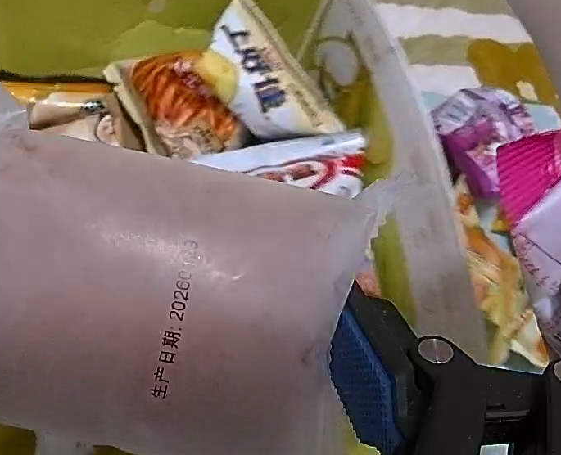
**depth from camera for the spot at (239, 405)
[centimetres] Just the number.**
9.6

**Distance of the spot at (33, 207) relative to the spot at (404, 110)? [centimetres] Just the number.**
23.1

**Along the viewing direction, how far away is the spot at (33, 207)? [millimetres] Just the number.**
85

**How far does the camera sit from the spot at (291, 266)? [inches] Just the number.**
3.8

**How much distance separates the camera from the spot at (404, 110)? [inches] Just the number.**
10.9

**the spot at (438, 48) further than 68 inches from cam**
no

